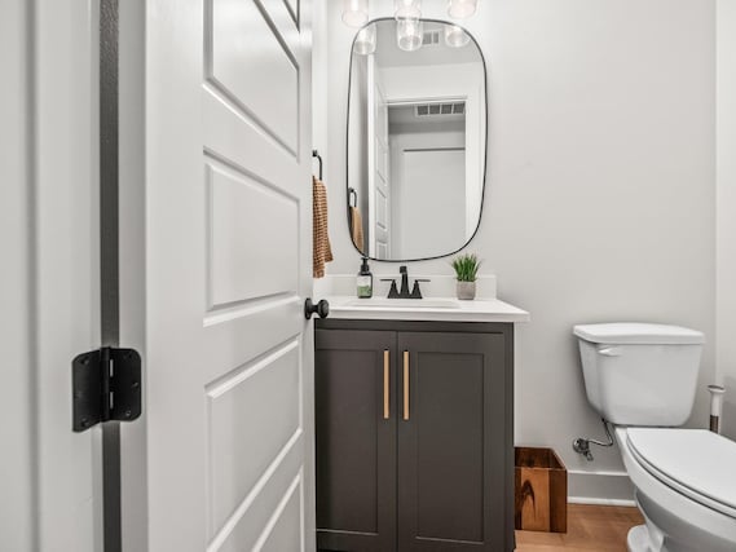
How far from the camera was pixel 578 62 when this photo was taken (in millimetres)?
1866

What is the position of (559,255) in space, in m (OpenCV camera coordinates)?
(0.87, -0.09, 1.88)

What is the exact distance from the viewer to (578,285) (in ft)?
6.13

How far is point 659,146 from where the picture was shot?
182 cm

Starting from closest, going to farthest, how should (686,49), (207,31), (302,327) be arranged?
(207,31)
(302,327)
(686,49)

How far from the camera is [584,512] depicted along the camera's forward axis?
1779 millimetres

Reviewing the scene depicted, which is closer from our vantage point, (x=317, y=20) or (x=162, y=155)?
(x=162, y=155)

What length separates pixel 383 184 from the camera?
1.99m

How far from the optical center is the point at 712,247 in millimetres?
1793

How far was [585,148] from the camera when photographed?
1867mm

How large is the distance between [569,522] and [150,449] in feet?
5.91

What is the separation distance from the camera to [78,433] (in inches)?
18.2

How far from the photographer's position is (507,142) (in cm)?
192

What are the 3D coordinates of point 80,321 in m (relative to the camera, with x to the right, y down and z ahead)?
(-0.31, 0.05, 0.47)

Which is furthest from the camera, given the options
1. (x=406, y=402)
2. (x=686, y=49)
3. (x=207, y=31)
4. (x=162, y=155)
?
(x=686, y=49)

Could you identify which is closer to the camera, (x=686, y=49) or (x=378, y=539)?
(x=378, y=539)

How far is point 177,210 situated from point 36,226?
0.17m

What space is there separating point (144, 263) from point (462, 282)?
150cm

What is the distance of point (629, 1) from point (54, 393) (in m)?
2.43

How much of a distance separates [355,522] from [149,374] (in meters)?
1.18

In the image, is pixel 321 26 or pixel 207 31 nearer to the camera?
pixel 207 31

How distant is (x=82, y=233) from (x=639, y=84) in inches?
86.1

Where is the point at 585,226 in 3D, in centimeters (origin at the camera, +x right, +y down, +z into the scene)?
(98, -22, 187)
